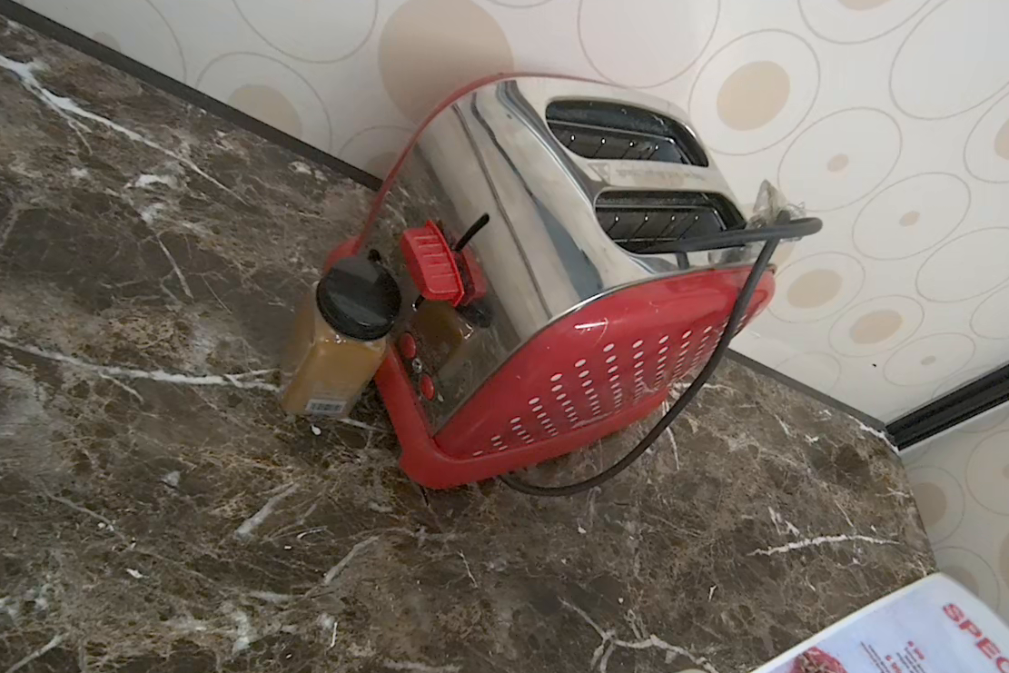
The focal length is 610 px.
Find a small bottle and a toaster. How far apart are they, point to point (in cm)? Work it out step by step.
Small bottle: pixel (348, 317), depth: about 31.9 cm
Toaster: pixel (553, 207), depth: about 31.7 cm
Gap in the image plane: about 12.0 cm
Depth gap = 31.9 - 31.7 = 0.2 cm
Distance = sqrt(gap in the image plane^2 + depth gap^2) = sqrt(12.0^2 + 0.2^2) = 12.0 cm
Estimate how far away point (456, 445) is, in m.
0.379
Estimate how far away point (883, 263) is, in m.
0.656
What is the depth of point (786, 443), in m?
0.687
